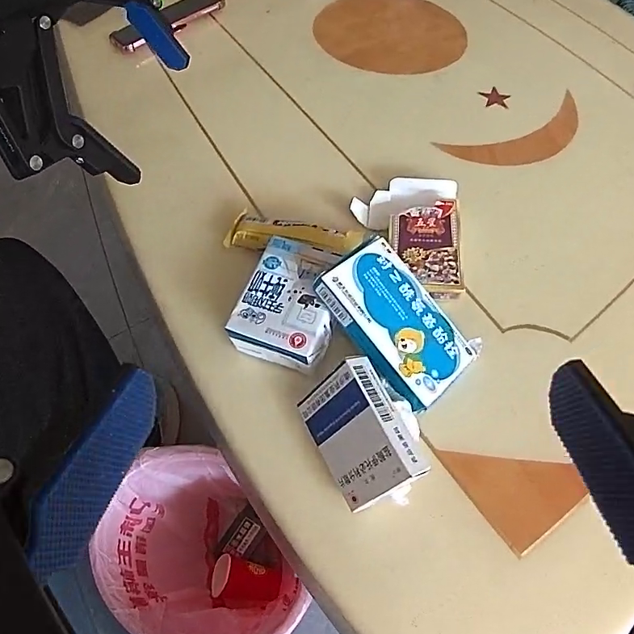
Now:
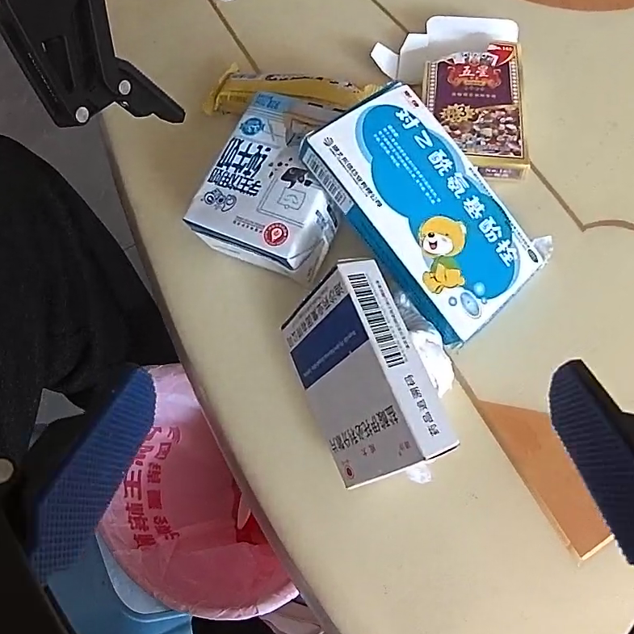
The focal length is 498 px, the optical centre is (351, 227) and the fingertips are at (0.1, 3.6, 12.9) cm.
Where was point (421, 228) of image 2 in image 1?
[396, 335]
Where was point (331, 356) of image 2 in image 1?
[340, 420]
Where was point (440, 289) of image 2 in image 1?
[410, 374]
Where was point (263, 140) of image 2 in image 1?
[281, 273]
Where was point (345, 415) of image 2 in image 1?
[351, 458]
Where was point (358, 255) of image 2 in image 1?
[356, 354]
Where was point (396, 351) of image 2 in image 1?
[387, 413]
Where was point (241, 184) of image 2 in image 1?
[268, 305]
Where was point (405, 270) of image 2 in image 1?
[387, 363]
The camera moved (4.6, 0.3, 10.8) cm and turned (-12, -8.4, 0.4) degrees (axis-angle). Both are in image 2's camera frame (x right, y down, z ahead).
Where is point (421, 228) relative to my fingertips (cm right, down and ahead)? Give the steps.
In image 1: (396, 335)
Lens distortion: small
Without the rotation = (396, 335) rotated by (12, 8.4, -0.4) degrees = (470, 230)
Parallax in x = 470 - 421 = 49 px
Pixels from centre = 470 - 351 = 119 px
Depth = (focal length * move right - pixels from centre * move ahead) / parallax = (498 * 4.6 - 119 * 10.8) / 49 = (2290.8 - 1285.2) / 49 = 1005.6 / 49 = 20.5 cm
Right of the camera = (x - centre x) * depth / focal length = (421 - 351) * 20.5 / 498 = 2.9 cm
Down from the camera = (y - centre y) * depth / focal length = (228 - 227) * 20.5 / 498 = 0.0 cm
Offset = (right, down, depth) - fingertips = (2.9, 0.0, 20.5) - (0.1, 3.6, 12.9) = (2.8, -3.6, 7.6) cm
Between the fingers? no
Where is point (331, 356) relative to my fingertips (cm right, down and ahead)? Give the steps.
In image 1: (340, 420)
Lens distortion: small
Without the rotation = (340, 420) rotated by (12, 8.4, -0.4) degrees = (413, 308)
Parallax in x = 413 - 331 = 82 px
Pixels from centre = 413 - 351 = 62 px
Depth = (focal length * move right - pixels from centre * move ahead) / parallax = (498 * 4.6 - 62 * 10.8) / 82 = (2290.8 - 669.6) / 82 = 1621.2 / 82 = 19.8 cm
Right of the camera = (x - centre x) * depth / focal length = (331 - 351) * 19.8 / 498 = -0.8 cm
Down from the camera = (y - centre y) * depth / focal length = (356 - 227) * 19.8 / 498 = 5.1 cm
Offset = (right, down, depth) - fingertips = (-0.8, 5.1, 19.8) - (0.1, 3.6, 12.9) = (-0.9, 1.5, 6.9) cm
Between the fingers? no
